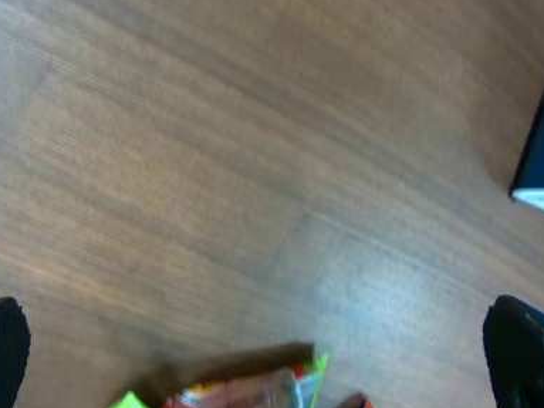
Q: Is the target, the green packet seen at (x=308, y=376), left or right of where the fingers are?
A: Right, as far as I can tell.
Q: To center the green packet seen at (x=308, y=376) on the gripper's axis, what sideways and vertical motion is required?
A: You'd move 31 millimetres right and 170 millimetres down.
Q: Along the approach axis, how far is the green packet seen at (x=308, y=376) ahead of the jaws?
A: 123 millimetres forward.
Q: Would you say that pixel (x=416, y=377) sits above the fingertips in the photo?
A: No.
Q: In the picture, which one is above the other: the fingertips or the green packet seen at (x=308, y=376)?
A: The fingertips appear above the green packet seen at (x=308, y=376) in the picture.
